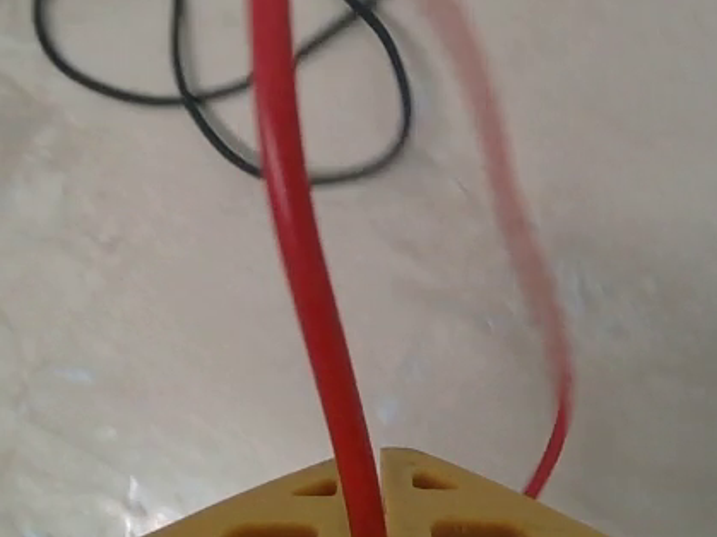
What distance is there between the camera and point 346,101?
20.0cm

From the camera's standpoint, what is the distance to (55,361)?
0.685ft

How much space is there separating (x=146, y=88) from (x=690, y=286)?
173 mm

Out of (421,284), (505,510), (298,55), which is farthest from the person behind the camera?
(298,55)

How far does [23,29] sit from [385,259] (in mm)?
159

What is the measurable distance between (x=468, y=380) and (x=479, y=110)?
7.5 cm

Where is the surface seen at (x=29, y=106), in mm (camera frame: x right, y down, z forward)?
(-113, -56, 230)

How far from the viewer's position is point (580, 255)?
17.5 centimetres

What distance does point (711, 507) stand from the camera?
15.7 cm

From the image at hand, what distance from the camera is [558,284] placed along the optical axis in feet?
0.573

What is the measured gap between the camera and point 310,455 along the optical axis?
184mm

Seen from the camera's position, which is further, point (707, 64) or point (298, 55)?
point (298, 55)

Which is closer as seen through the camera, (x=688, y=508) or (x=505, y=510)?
(x=505, y=510)

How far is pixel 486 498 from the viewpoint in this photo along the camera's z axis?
7.8cm

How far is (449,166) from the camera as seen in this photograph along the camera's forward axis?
0.617ft

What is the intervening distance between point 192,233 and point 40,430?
0.245 ft

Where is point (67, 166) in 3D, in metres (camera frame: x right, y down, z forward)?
(-0.095, -0.034, 0.221)
